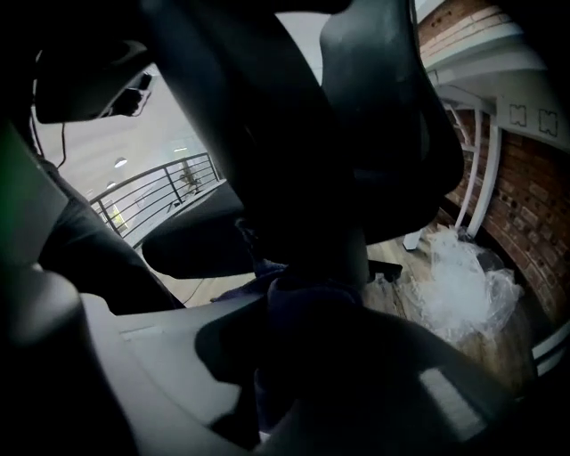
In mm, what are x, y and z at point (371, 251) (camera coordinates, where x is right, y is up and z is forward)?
(438, -118, 636)

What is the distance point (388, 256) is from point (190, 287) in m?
1.120

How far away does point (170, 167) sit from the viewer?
219.9 cm

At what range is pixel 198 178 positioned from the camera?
313.6 cm

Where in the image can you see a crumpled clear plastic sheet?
[462, 286]

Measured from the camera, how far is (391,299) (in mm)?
403

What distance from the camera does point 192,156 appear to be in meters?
2.682

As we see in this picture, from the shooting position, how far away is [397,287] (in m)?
0.431

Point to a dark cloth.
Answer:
[308, 307]

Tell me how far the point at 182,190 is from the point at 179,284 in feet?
10.041

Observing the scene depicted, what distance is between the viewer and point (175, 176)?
236.6cm

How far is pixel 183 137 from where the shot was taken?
2.827 m

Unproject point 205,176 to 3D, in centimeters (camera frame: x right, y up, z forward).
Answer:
(-233.4, 147.2, 328.2)

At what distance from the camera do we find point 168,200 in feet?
7.741
